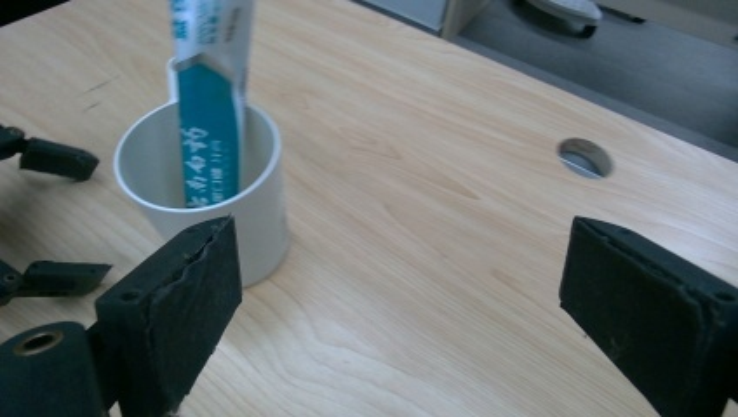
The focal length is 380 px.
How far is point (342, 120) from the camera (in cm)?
34.2
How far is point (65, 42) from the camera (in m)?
0.375
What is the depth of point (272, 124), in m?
0.193
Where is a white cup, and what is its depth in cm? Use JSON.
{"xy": [147, 164], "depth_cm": 19.7}
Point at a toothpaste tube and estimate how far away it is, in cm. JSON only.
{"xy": [211, 21], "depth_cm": 15.6}
